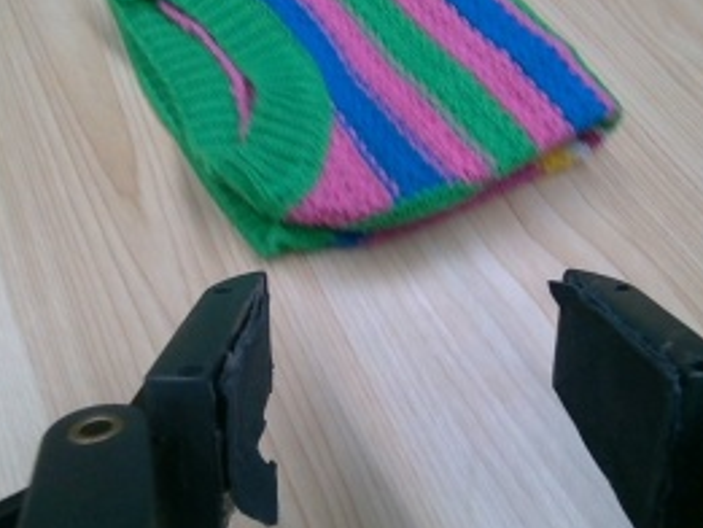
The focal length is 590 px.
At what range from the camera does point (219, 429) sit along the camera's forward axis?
0.07m

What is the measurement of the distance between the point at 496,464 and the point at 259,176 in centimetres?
10.4

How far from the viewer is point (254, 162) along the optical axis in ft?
0.58

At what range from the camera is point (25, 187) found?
0.17 metres

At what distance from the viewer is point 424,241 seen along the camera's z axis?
7.12 inches

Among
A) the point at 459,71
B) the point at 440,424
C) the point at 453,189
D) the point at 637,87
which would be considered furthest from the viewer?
the point at 637,87

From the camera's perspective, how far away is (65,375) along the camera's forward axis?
14.9 centimetres

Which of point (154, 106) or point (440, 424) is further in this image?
point (154, 106)

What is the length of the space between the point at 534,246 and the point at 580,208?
2.5 cm

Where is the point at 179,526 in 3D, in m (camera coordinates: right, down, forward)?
(-0.021, 0.032, 0.072)

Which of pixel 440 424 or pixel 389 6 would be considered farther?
pixel 389 6

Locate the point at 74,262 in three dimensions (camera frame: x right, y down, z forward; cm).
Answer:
(-7.7, 0.0, 16.4)

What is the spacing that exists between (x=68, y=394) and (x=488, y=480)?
0.358 ft

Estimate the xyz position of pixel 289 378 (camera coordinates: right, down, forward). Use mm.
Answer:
(-17, 31, 157)

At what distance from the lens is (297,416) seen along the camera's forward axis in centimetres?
15.3

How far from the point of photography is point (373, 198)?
17.3cm

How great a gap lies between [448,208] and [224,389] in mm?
129

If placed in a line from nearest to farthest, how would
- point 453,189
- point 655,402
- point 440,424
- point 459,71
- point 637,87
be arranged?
point 655,402 → point 440,424 → point 453,189 → point 459,71 → point 637,87

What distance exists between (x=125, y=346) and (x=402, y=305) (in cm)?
7.6

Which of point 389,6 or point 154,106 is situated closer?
point 154,106

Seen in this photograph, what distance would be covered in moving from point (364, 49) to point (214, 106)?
57mm

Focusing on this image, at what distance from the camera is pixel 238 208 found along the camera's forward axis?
17.5 centimetres

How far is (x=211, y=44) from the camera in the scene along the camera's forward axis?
202 millimetres
